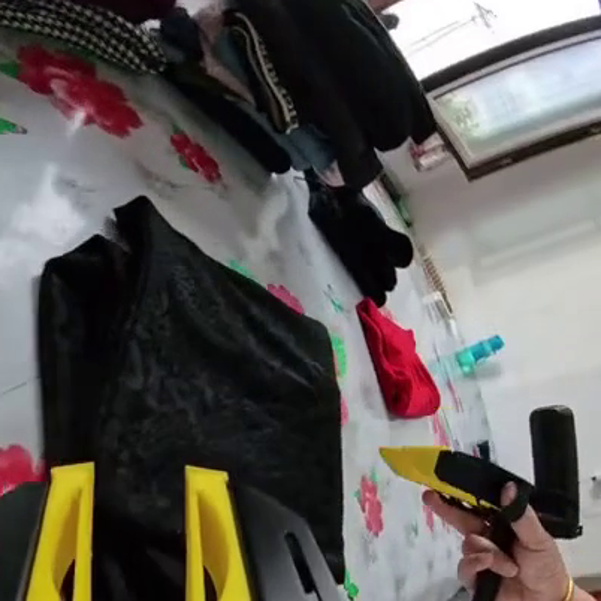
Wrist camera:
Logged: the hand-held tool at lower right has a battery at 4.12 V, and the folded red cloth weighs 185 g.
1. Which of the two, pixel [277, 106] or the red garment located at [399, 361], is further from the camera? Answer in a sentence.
That would be the red garment located at [399, 361].
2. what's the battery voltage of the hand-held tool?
The tool's battery is at 4.12 V.
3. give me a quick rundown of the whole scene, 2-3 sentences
A tilted view shows a pale floral cover with a black garment laid out in front of the yellow gripper jaws, a folded red cloth and a pile of mostly dark clothes. A hand at the lower right holds another yellow and black gripper. There's a white wall and an open window behind.
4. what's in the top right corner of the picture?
It's a window with a dark frame.
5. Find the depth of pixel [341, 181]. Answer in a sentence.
It's about 67.8 cm away.
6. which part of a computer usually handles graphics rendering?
The GPU
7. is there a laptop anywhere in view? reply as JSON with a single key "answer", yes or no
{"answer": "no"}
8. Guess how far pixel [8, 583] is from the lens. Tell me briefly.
About 5.2 cm.
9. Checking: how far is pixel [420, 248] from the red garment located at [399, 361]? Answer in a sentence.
It's about 157.2 cm.
